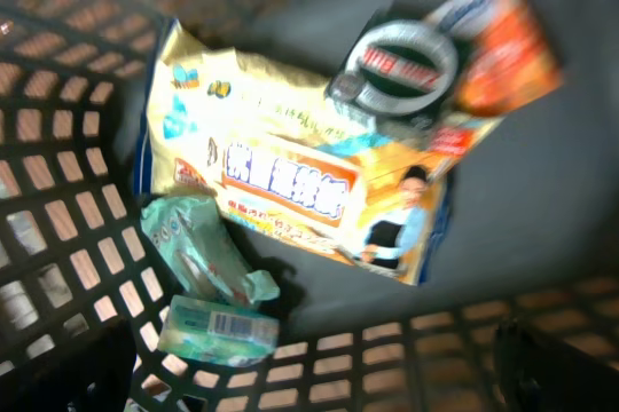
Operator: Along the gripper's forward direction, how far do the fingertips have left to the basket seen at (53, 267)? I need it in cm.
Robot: About 12 centimeters.
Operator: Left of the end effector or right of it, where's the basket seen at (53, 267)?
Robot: Left.
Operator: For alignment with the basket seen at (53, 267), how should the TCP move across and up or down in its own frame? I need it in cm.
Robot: 16 centimeters left / 6 centimeters down.
